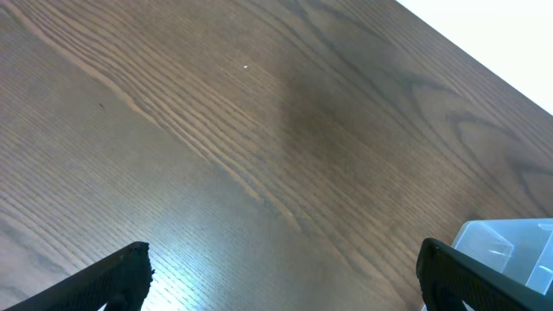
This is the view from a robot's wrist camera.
Could you tell me how far apart the spot at (221, 150) and the spot at (468, 187) really are?
Options: 0.554 m | 0.348 m | 0.138 m | 0.219 m
Answer:
0.348 m
Could you tell me how far apart the spot at (389, 178) and the spot at (326, 83) really are?
Options: 0.156 m | 0.105 m | 0.071 m
Answer:
0.156 m
Could you tell me how far apart the spot at (286, 58) and the spot at (349, 214) really are?
Options: 0.104 m | 0.226 m
Answer:
0.226 m
the depth at the spot at (468, 187)?
Options: 0.395 m | 0.850 m
Answer:
0.395 m
Depth of the spot at (286, 58) from the viewer?
Options: 0.384 m | 0.234 m
Answer:
0.384 m
what is distance of the spot at (349, 214) to the camera
Options: 0.364 m | 0.628 m | 1.084 m | 1.869 m
Answer:
0.364 m
